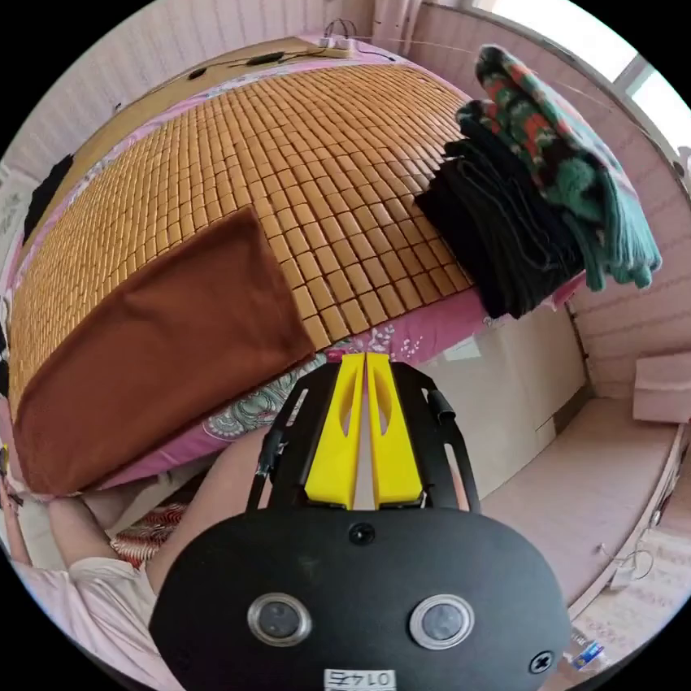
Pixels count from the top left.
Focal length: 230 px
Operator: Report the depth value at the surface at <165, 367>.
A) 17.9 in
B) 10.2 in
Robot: B
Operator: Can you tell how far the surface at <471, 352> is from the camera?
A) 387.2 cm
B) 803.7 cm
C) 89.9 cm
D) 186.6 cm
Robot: C
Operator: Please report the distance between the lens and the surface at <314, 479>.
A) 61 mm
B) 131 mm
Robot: A
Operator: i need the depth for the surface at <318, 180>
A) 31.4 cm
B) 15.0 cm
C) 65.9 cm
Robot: A
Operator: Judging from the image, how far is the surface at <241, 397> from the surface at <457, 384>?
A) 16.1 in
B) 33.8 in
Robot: B
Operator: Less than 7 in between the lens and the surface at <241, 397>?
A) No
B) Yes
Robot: A
